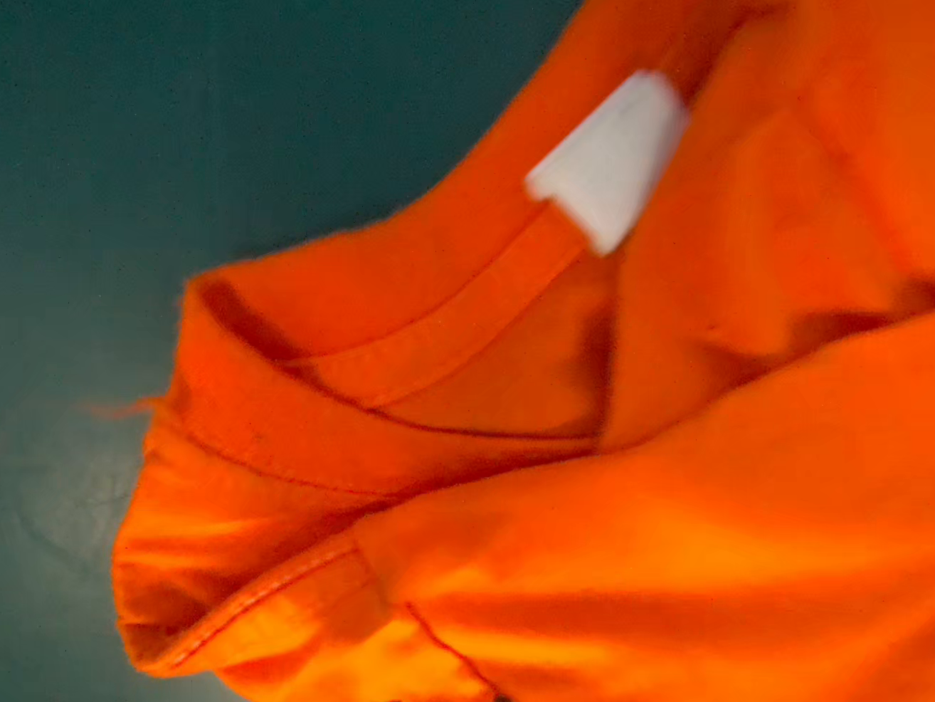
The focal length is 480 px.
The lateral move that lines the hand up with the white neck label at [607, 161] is 3.1 cm right.
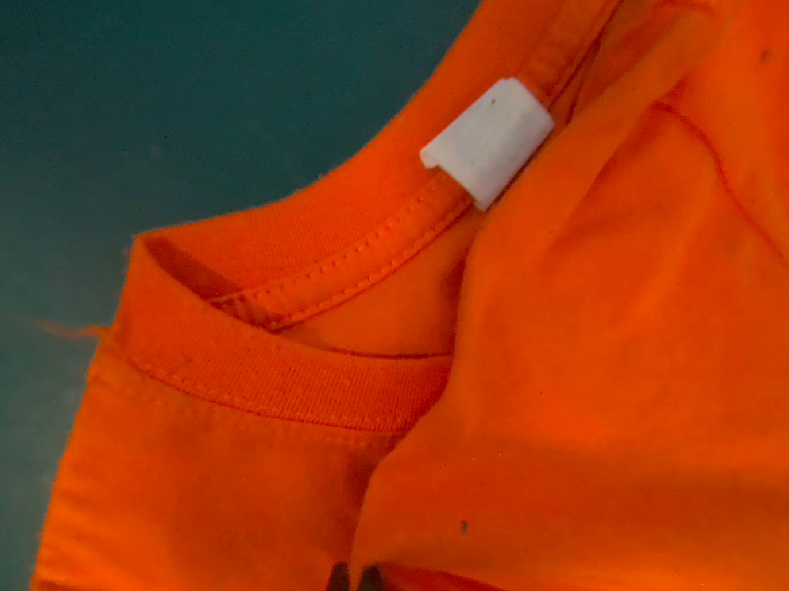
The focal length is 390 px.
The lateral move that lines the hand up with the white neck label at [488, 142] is 3.5 cm right.
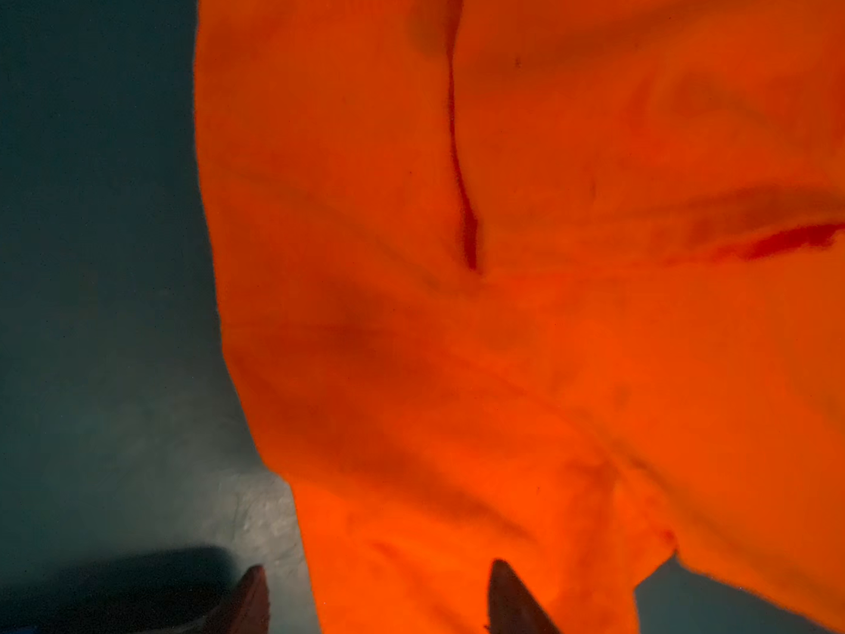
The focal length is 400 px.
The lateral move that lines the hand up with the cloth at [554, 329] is 6.8 cm right.
